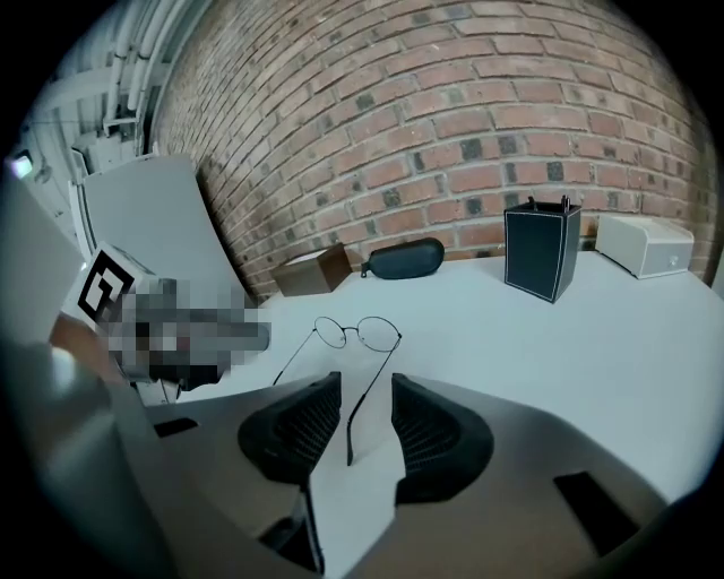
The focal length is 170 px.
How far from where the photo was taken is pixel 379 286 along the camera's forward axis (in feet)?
1.222

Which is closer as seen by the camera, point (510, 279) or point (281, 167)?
point (510, 279)

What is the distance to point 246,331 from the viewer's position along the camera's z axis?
0.139 m

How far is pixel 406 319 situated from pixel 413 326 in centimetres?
1.9

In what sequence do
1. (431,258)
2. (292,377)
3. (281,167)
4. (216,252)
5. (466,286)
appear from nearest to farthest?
(292,377) < (466,286) < (431,258) < (281,167) < (216,252)

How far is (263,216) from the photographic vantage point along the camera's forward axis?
0.545 m

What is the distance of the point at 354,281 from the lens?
0.446m

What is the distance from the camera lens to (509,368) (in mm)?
132

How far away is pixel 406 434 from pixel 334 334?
0.689ft

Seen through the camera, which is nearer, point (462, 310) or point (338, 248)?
point (462, 310)

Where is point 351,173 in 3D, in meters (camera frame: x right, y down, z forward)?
(-0.034, -0.288, 0.370)

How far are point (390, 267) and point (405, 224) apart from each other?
0.124 metres

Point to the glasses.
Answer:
(362, 333)

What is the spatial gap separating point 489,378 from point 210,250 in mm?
954

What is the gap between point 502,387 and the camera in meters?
0.121

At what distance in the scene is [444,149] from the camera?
10.76 inches

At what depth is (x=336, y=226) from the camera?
0.464 metres

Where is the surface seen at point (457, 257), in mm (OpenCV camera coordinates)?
(223, -81, 380)
